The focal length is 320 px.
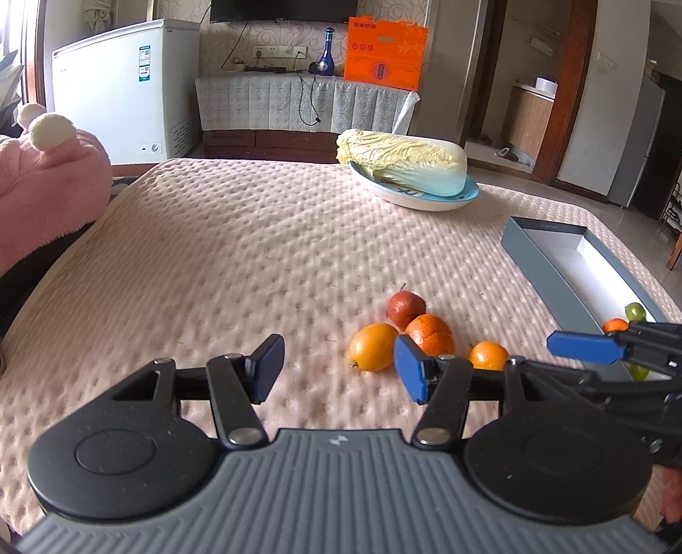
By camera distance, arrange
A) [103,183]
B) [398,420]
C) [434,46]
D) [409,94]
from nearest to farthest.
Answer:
[398,420]
[103,183]
[409,94]
[434,46]

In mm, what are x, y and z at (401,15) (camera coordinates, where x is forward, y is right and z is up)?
(1531, 392, 1603)

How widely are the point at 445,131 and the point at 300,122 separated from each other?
3.459 feet

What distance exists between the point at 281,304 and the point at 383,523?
22.9 centimetres

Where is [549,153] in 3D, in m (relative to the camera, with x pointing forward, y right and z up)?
(2.190, 1.808, 0.989)

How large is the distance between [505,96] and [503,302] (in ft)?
11.797

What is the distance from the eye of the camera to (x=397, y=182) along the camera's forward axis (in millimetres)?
464

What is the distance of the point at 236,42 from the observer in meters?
1.598

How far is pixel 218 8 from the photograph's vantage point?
137.2 centimetres

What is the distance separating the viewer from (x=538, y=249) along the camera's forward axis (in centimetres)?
30.5

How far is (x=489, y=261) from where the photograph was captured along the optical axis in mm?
350

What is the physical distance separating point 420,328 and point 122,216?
37.0 cm

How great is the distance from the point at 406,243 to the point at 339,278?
0.338ft

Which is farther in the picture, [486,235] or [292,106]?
[292,106]

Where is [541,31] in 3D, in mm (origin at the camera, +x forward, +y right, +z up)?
(2231, 2224, 2615)

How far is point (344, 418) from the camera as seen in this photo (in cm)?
18.7

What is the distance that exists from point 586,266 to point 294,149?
1597mm

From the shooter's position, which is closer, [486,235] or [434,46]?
[486,235]

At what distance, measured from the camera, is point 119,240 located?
29.5 cm

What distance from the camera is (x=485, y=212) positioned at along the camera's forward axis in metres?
0.458

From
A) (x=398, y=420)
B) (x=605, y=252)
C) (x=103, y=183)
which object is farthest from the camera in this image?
(x=605, y=252)

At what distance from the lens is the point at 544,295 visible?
29.6 cm

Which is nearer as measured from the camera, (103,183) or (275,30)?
(103,183)
